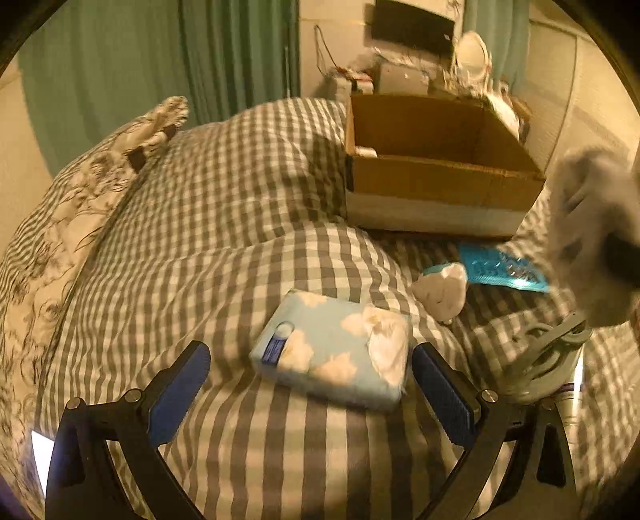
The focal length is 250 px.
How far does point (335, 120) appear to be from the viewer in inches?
15.07

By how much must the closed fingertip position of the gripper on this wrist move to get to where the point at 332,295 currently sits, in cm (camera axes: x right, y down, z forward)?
(1.5, -2.1, 3.1)

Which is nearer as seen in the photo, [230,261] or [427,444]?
[427,444]

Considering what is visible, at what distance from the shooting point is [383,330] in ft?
0.377

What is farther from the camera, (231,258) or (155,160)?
(155,160)

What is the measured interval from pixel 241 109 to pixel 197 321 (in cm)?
218.8

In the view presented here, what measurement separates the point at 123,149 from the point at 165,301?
0.364m

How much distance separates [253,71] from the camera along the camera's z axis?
4.820 feet

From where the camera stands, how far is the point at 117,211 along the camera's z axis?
309mm

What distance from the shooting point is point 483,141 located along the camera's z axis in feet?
0.886

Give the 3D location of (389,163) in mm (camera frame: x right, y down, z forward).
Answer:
(65, -91, 183)

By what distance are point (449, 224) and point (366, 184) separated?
10.1 centimetres

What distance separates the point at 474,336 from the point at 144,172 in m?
0.542

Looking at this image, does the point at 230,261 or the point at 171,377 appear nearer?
the point at 171,377

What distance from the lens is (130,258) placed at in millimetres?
276

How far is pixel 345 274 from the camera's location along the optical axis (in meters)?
0.176

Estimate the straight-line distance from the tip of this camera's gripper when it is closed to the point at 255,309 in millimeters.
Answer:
48

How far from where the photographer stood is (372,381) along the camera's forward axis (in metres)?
0.097

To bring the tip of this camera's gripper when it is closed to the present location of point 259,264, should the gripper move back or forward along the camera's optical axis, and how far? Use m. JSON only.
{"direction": "forward", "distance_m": 0.057}

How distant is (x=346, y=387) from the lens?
98 mm

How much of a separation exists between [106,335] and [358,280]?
10.56 inches

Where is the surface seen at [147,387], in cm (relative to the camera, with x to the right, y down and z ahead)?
(-5.6, 4.0, 6.5)

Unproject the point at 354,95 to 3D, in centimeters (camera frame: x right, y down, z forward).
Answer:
(6.2, -25.2, 27.6)

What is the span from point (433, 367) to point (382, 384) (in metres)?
0.023

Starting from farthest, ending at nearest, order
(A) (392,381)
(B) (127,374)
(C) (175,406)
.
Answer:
(B) (127,374) → (A) (392,381) → (C) (175,406)

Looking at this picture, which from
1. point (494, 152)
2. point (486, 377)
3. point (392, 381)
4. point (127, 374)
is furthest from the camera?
point (494, 152)

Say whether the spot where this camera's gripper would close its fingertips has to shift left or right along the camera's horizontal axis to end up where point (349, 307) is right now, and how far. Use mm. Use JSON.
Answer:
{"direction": "right", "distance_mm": 21}
